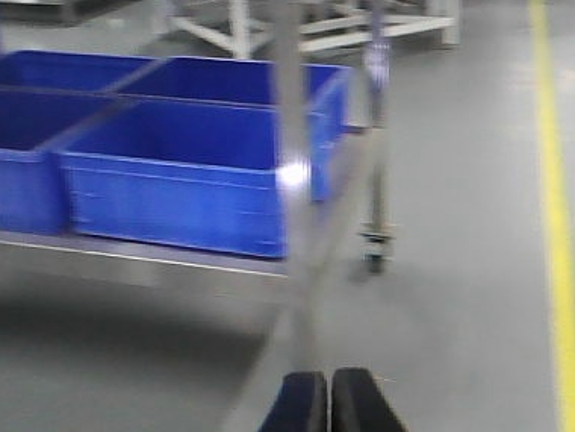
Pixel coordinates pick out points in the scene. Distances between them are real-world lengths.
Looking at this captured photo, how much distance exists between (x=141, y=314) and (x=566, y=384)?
3.286 ft

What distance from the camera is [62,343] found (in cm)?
175.7

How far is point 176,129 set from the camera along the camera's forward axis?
1601 mm

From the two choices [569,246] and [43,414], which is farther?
[569,246]

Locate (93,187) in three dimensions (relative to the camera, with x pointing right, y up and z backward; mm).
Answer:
(-344, 51, -1355)

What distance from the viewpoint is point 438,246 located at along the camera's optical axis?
7.014 ft

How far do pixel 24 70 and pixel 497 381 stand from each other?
138.2cm

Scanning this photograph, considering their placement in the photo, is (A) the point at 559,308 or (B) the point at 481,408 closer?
(B) the point at 481,408

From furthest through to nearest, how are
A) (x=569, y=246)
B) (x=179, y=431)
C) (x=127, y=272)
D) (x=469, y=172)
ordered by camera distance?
1. (x=469, y=172)
2. (x=569, y=246)
3. (x=179, y=431)
4. (x=127, y=272)

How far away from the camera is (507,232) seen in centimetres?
220.3

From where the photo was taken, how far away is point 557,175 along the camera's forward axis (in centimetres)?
256.8

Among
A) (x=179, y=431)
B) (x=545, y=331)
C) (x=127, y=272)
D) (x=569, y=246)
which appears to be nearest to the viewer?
(x=127, y=272)

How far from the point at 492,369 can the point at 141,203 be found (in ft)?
2.755

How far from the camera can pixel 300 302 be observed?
4.063 feet

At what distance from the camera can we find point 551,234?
7.171 ft

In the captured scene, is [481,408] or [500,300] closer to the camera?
[481,408]

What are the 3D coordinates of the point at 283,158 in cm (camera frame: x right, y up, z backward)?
(-0.6, 8.6, -112.6)

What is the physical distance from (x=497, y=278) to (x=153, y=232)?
1009mm

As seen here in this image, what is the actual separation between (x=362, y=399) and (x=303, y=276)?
1111 mm

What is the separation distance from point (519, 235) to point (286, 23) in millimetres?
1367

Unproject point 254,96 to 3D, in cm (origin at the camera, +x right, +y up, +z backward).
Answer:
(-8.0, 29.4, -185.8)

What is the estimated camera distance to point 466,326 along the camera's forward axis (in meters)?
1.773

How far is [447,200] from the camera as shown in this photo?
2.404m
